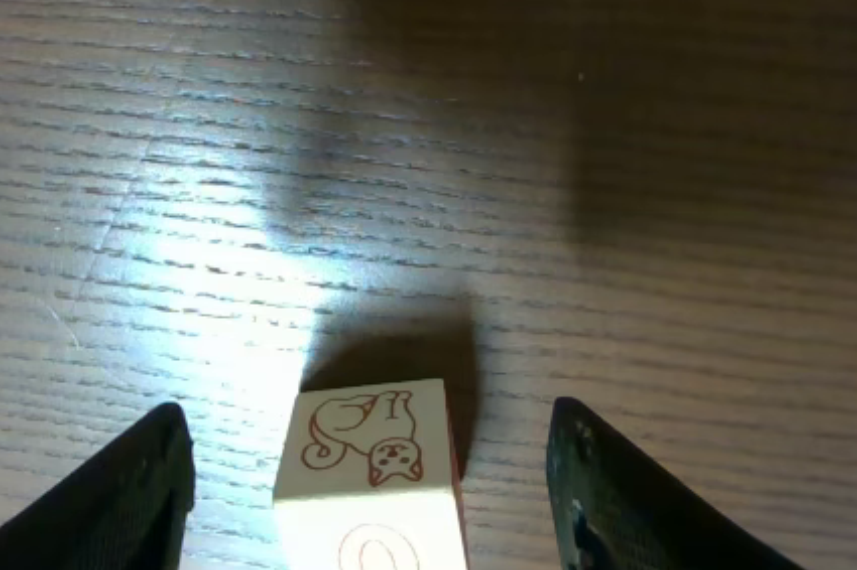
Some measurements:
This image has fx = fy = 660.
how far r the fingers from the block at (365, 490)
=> 13 millimeters
